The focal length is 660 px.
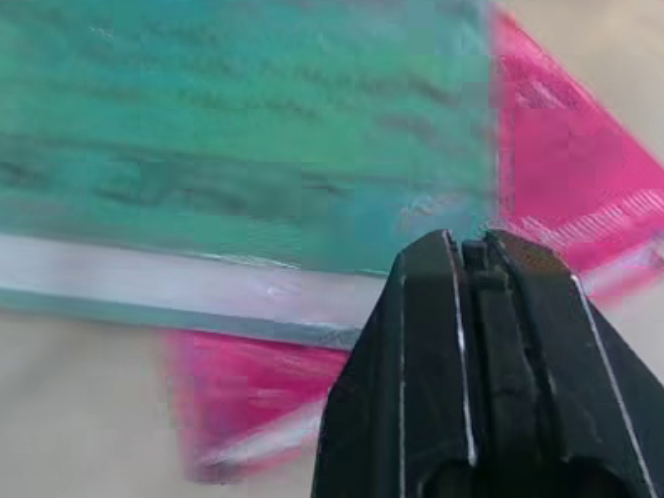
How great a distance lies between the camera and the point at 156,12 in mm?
181

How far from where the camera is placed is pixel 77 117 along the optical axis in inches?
6.20

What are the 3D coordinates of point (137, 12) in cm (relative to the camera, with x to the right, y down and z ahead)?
(-5.3, -6.5, 18.0)

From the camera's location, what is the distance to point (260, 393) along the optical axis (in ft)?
0.490

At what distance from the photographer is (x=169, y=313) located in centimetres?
15.3

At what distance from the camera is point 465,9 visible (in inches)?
7.46

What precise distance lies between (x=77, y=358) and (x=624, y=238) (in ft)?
0.486

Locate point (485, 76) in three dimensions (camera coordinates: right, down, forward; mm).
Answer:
(43, -49, 178)

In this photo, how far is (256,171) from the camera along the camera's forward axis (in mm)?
156

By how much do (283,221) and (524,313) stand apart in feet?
0.286

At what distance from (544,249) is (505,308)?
16 mm

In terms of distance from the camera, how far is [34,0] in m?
0.183

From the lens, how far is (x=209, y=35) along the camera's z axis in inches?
6.92

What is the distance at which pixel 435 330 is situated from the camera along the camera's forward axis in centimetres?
6.7

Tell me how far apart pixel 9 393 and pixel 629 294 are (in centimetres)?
17.0

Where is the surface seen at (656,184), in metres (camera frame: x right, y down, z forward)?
(0.098, -0.019, 0.189)

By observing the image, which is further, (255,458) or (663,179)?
(663,179)

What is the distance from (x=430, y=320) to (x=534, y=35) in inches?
9.48

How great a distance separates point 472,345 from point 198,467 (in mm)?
112

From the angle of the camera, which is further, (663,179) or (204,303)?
(663,179)
